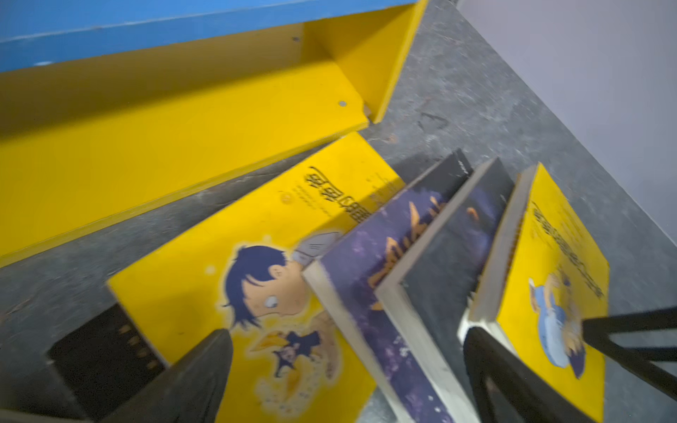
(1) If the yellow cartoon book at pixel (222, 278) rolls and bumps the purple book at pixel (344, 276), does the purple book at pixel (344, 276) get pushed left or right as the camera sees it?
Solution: Right
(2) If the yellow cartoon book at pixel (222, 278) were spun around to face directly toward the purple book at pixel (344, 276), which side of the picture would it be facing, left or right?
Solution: Right
